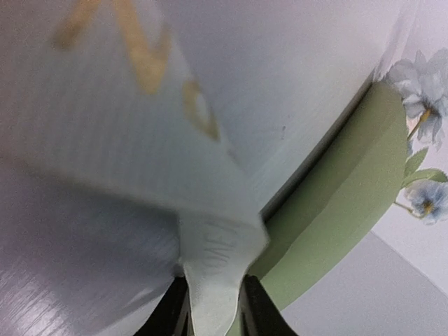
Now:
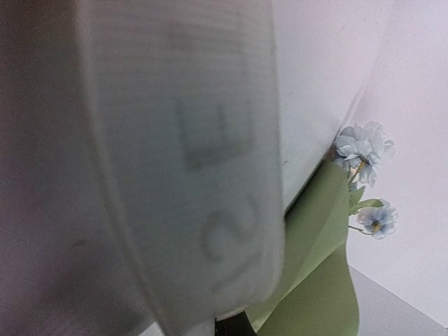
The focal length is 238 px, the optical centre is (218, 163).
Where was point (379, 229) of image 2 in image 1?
[431, 211]
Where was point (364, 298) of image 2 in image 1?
[397, 283]
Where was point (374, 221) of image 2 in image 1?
[426, 200]
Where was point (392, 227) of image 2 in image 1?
[447, 212]
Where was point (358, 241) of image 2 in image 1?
[397, 218]
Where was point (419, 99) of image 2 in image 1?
out of view
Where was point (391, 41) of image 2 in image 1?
out of view
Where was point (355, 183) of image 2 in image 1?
[412, 141]
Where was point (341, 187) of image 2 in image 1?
[391, 144]
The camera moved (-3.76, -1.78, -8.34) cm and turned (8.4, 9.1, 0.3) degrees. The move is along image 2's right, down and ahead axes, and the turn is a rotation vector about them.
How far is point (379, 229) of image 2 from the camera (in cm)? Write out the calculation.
Match in image 1: (431, 211)
Lens distortion: too large to triangulate
Depth by eye ~ 29.8 cm
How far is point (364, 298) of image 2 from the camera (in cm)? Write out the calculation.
Match in image 1: (397, 283)
Lens distortion: too large to triangulate
Depth by eye ~ 70.1 cm
